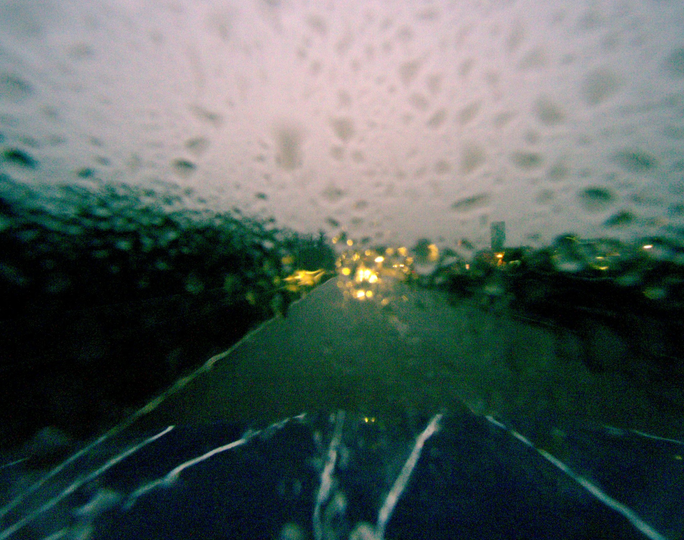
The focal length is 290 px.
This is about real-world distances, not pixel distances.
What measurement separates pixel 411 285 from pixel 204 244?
46010 mm

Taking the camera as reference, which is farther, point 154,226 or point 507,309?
point 154,226

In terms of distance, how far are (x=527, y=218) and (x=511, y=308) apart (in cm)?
864

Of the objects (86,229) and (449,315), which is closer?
(449,315)

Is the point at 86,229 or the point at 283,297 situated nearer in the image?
the point at 283,297

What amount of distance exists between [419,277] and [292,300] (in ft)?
43.6

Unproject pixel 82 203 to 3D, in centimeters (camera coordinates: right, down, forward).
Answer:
(-5500, -1392, 6110)

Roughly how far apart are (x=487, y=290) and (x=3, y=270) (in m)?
41.0

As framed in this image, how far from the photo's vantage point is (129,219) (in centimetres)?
5712

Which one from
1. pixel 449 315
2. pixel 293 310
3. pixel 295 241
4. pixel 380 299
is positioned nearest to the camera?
pixel 449 315

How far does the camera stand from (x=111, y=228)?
47.2m

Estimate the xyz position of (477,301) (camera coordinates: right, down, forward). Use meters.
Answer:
(5.85, 1.36, 12.29)

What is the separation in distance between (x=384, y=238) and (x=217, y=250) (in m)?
60.2

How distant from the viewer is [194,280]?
54.5 meters

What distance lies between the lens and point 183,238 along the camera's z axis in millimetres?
49945

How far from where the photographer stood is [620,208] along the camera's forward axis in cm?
211

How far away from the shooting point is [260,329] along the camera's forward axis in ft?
27.2

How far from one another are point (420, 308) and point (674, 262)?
105ft

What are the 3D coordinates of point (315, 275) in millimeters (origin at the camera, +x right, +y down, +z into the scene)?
(-3083, 711, 33852)

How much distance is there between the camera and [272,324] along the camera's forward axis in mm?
9047

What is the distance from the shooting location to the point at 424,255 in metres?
58.6

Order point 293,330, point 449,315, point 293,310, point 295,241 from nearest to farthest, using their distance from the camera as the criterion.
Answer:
point 293,330 → point 449,315 → point 293,310 → point 295,241

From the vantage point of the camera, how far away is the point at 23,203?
5846 cm
